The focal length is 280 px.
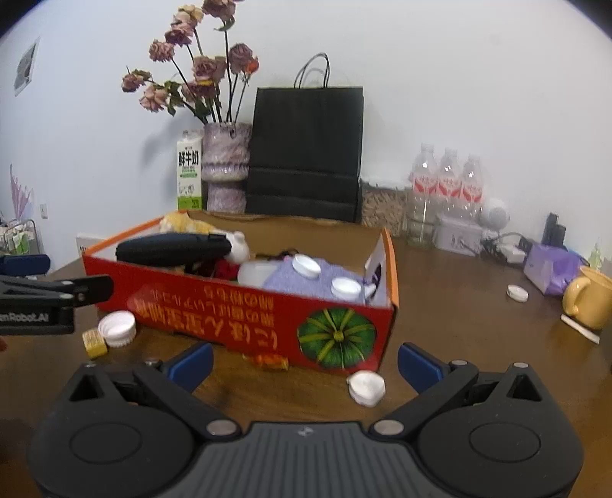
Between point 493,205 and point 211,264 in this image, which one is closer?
point 211,264

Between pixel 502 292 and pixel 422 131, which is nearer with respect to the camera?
pixel 502 292

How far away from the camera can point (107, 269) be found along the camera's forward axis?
24.2 centimetres

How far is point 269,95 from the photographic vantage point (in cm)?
56.0

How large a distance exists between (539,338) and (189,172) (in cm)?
82.5

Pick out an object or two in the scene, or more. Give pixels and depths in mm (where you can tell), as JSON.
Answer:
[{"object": "red cardboard box", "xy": [229, 310], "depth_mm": 222}, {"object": "orange candy", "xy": [268, 360], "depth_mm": 224}, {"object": "white cap", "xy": [116, 328], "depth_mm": 232}, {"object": "white lid", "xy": [516, 292], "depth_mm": 375}, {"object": "purple pack", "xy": [550, 269], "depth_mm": 383}, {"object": "yellow mug", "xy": [587, 303]}]

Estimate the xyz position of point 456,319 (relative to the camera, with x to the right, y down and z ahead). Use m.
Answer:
(0.185, 0.053, 0.316)

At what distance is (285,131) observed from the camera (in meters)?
0.58

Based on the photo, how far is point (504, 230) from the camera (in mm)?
618

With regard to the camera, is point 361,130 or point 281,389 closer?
point 281,389

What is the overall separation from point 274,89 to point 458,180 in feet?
1.60

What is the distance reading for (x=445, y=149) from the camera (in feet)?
1.95

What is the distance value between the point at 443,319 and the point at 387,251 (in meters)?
0.11

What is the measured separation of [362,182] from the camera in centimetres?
58.7

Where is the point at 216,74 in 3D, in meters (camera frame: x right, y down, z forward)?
(-0.196, -0.437, 0.481)

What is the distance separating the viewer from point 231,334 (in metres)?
0.23

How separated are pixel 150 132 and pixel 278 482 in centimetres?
103.1

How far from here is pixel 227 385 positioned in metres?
0.21
